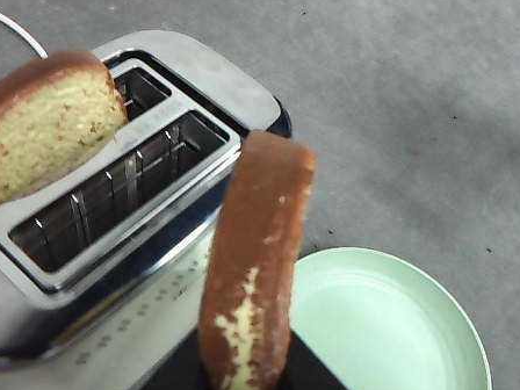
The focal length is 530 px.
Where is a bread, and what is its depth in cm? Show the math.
Position in the image: (42, 121)
Edge pixels: (3, 79), (62, 175)
Apparent size = sqrt((62 - 3)^2 + (175 - 79)^2) = 113 px
Real size: about 6.3 cm
Distance = focal length * real size / apparent size = 530 * 6.3 / 113 = 29.5 cm
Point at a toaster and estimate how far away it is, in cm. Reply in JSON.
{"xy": [55, 295], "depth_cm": 26.2}
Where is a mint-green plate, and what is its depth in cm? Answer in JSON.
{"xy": [388, 330], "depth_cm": 48.0}
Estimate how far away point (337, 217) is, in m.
0.549
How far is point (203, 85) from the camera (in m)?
0.360
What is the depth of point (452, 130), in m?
0.648
